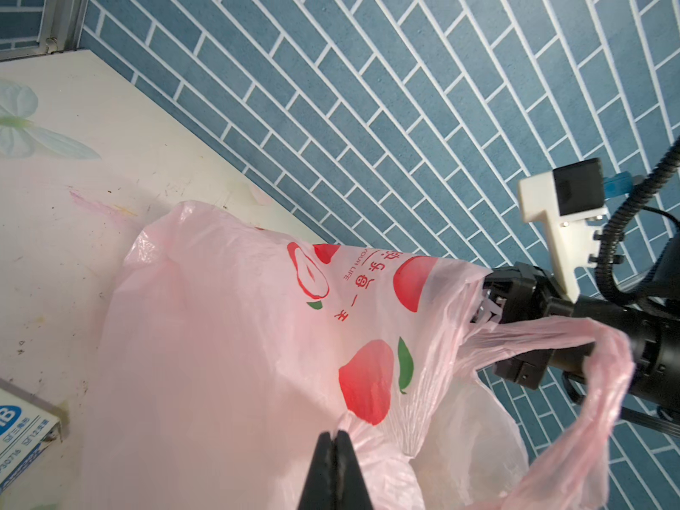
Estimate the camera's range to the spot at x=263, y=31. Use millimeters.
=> The depth is 463 mm.
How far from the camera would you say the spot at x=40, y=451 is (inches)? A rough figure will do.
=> Depth: 7 in.
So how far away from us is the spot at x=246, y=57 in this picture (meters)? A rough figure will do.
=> The spot at x=246, y=57 sits about 0.48 m away.
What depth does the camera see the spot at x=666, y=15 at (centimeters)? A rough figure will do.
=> Depth: 45 cm.
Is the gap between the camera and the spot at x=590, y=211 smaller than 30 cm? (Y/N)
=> Y
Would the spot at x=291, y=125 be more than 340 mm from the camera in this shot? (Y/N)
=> Y
